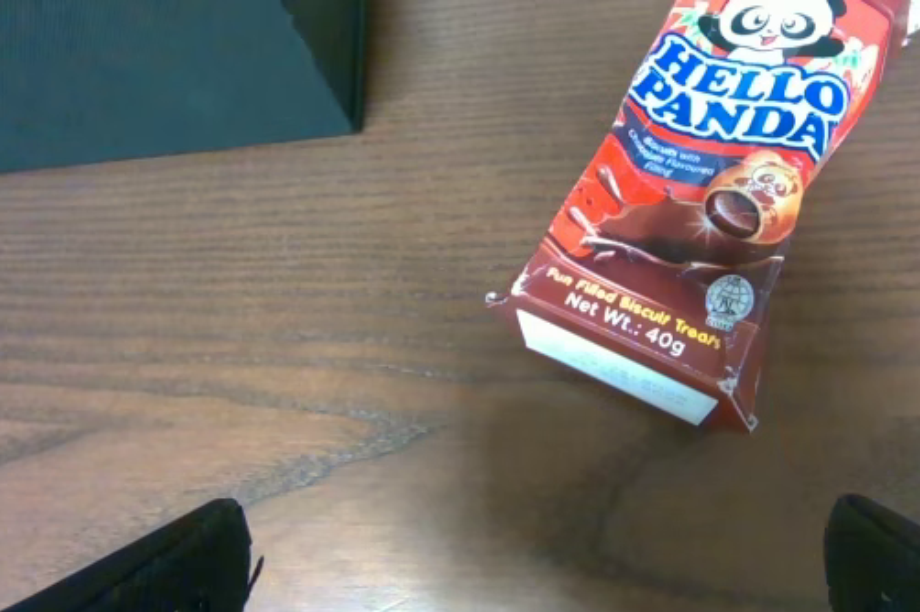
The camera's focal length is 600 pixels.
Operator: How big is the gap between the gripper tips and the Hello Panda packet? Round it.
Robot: 7 centimeters.
